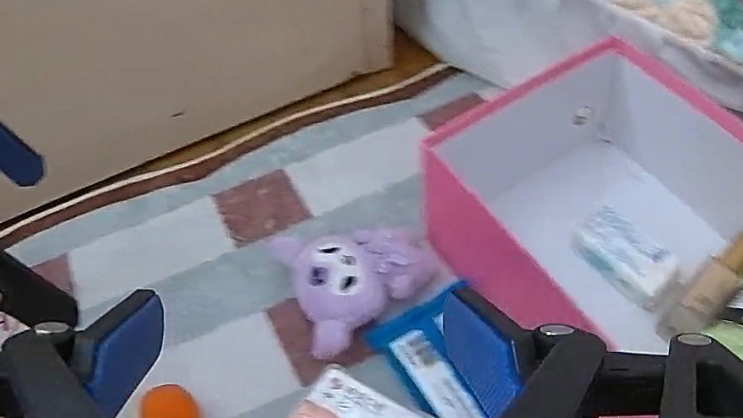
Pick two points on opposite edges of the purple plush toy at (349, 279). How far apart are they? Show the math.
Actual size ≈ 10.3 cm
Opposite edges: (298, 300), (430, 248)
Size in pixels = sqrt((430 - 298)^2 + (300 - 248)^2) = 142 px
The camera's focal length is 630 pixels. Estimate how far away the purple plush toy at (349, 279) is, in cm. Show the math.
Distance = focal length * actual size / size in pixels = 630 * 10.3 / 142 = 45.7 cm
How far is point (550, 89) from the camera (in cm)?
45.1
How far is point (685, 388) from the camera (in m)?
0.068
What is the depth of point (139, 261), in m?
0.505
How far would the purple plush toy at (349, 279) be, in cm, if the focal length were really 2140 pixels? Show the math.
Distance = focal length * actual size / size in pixels = 2140 * 10.3 / 142 = 155.2 cm
